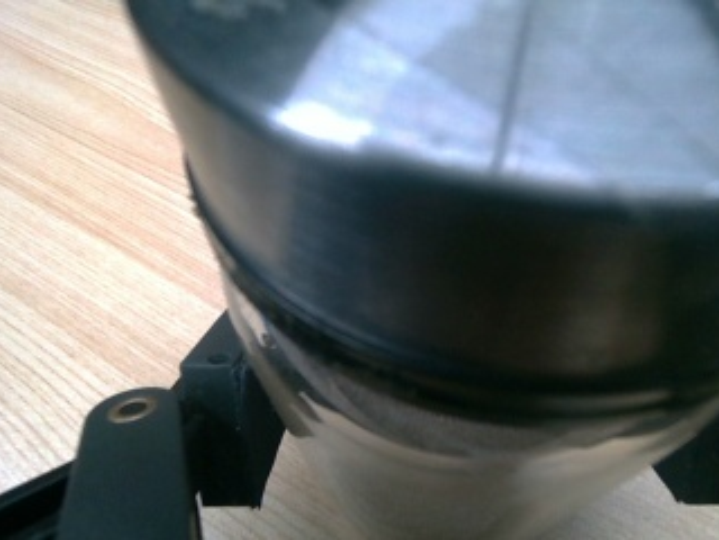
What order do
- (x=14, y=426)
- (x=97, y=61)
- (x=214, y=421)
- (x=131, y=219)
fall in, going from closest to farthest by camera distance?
(x=214, y=421)
(x=14, y=426)
(x=131, y=219)
(x=97, y=61)

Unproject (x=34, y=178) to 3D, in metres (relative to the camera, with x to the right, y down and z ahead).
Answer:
(-0.117, -0.033, 0.186)

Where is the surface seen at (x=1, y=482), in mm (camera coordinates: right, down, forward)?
(-91, 54, 132)

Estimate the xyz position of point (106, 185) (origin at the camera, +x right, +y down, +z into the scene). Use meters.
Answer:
(-0.090, -0.030, 0.182)

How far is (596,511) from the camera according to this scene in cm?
9.3

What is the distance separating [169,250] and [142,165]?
1.67 inches

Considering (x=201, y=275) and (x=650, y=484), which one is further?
(x=201, y=275)

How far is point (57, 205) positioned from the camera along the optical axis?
17.8cm

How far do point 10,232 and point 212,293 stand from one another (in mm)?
75

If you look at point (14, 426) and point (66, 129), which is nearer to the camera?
point (14, 426)

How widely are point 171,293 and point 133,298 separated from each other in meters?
0.011

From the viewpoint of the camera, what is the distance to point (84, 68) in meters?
0.221

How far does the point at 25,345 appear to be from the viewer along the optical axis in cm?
15.0

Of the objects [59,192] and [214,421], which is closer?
[214,421]

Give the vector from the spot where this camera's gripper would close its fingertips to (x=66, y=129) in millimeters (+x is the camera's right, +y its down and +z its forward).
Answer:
(-132, -61, 88)

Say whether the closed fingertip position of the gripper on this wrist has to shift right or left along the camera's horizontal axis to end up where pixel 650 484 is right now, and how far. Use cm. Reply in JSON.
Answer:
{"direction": "right", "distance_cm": 4.2}

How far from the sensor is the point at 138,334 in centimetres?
15.1

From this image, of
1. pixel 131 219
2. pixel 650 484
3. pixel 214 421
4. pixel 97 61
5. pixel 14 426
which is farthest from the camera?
pixel 97 61

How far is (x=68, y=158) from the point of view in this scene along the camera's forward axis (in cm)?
19.0

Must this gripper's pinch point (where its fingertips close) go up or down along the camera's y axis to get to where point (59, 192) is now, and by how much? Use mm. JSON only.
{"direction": "up", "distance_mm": 34}

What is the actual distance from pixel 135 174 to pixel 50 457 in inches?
3.85

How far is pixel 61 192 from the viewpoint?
0.594ft

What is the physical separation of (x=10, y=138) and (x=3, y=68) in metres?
0.048

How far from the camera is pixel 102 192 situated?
0.180 m

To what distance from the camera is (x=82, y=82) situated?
216 mm

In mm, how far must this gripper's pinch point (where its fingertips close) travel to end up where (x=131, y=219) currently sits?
116
